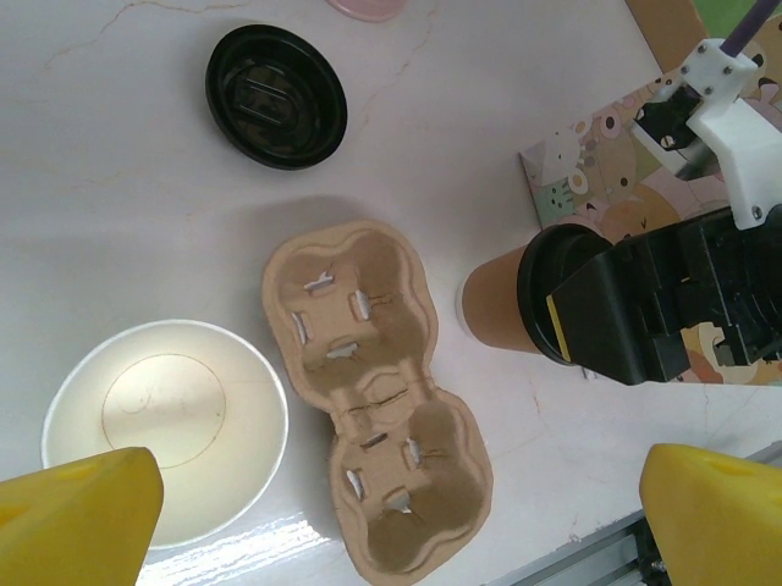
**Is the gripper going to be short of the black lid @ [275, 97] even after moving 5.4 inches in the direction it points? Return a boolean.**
True

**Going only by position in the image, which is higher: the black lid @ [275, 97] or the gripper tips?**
The black lid @ [275, 97]

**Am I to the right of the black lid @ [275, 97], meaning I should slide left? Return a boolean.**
True

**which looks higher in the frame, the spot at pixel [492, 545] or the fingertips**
The fingertips

